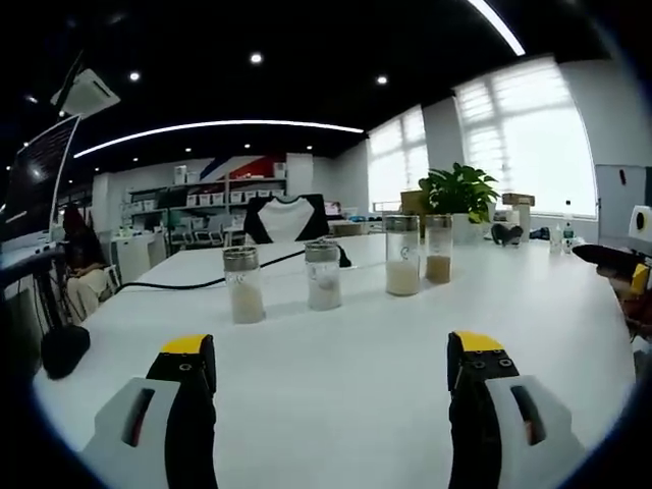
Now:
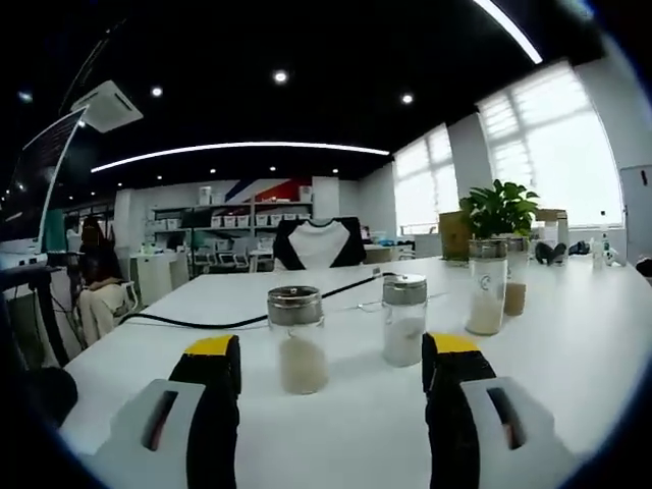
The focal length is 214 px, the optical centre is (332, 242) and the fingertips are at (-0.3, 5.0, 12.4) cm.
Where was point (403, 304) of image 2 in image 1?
[321, 263]
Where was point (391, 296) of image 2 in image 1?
[311, 257]
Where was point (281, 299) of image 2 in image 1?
[232, 253]
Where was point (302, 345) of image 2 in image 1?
[245, 286]
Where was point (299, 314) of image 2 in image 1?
[244, 263]
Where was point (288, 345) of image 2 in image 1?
[237, 288]
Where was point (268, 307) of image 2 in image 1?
[223, 262]
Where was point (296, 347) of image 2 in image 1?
[243, 290]
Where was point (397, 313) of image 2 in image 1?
[320, 271]
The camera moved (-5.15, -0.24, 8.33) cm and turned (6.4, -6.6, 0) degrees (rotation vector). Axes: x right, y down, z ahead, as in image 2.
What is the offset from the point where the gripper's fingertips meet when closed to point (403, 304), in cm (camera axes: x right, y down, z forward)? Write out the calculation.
Same point in image 1: (321, 263)
Lens distortion: too large to triangulate
Estimated depth ≈ 18.2 cm
Right of the camera ≈ 6.5 cm
Down from the camera ≈ 5.6 cm
Offset = (right, down, depth) − fingertips = (6.5, 5.6, 18.2) − (-0.3, 5.0, 12.4) = (6.8, 0.6, 5.8) cm
Would the fingertips close on that exact spot? no
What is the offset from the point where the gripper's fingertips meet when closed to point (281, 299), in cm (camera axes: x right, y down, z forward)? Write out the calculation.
Same point in image 1: (232, 253)
Lens distortion: too large to triangulate
Estimated depth ≈ 15.2 cm
Right of the camera ≈ -3.8 cm
Down from the camera ≈ 4.2 cm
Offset = (right, down, depth) − fingertips = (-3.8, 4.2, 15.2) − (-0.3, 5.0, 12.4) = (-3.5, -0.8, 2.8) cm
Would the fingertips close on that exact spot? no
